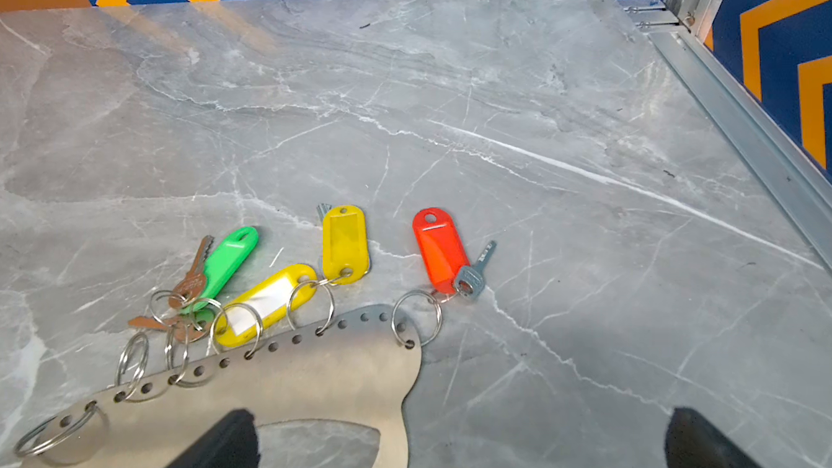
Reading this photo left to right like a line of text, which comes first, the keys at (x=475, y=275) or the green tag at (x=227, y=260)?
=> the green tag
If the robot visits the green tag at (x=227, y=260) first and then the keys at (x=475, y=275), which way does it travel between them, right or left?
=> right
